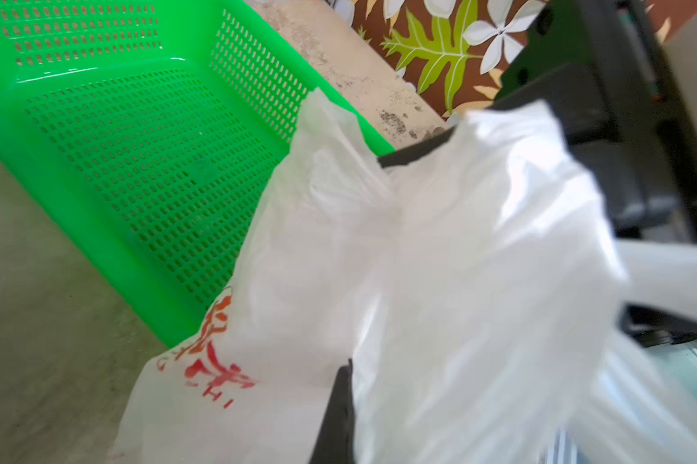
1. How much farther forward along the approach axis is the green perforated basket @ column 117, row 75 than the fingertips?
approx. 29.9 cm
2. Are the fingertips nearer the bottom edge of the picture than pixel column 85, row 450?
no
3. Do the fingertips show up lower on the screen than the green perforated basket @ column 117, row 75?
yes
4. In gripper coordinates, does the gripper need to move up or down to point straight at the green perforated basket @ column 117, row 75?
up
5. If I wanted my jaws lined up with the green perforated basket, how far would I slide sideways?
left 26.3 cm
